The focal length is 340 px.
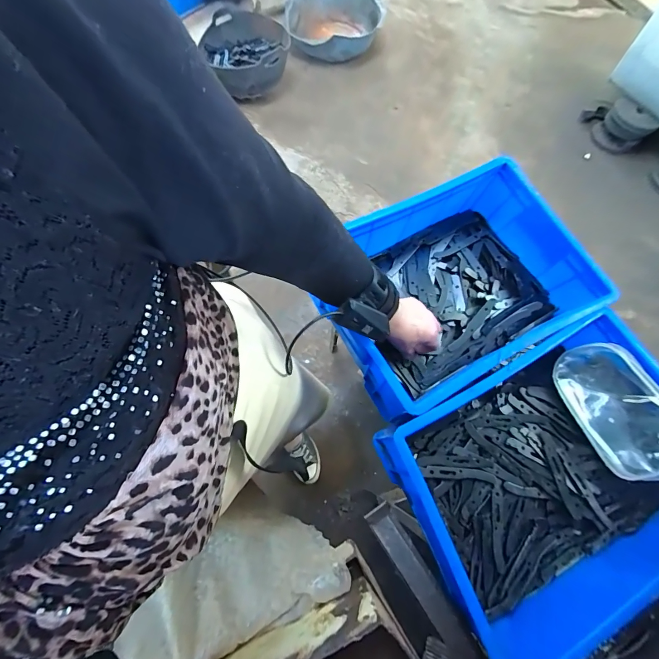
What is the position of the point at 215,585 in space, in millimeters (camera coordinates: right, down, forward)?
(-144, 325, 433)

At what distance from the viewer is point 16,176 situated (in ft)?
0.298

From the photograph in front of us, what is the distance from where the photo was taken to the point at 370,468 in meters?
1.136

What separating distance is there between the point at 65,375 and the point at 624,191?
216.7 cm

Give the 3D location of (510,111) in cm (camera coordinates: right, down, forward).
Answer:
(89.7, -108.3, 169.3)

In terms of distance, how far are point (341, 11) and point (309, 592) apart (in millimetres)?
2430

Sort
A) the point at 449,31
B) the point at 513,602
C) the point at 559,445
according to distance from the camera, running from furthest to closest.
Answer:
1. the point at 449,31
2. the point at 559,445
3. the point at 513,602

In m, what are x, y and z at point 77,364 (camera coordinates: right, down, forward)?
(-0.087, 0.012, 0.118)

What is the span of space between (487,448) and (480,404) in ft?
0.225

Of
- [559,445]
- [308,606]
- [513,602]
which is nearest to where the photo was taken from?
[308,606]

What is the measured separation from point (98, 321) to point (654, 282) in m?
2.183

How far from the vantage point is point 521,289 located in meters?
0.623

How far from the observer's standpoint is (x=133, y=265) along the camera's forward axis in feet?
0.434

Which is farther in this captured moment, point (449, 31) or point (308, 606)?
point (449, 31)

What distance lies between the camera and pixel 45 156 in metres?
0.093

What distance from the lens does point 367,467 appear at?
1.136 meters

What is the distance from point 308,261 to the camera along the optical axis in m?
0.332

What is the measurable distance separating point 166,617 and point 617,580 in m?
0.551

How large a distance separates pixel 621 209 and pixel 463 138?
0.788 meters

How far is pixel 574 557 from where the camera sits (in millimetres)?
479

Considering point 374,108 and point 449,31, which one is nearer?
point 374,108

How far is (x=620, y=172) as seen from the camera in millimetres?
1600

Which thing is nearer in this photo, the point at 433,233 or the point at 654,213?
the point at 433,233
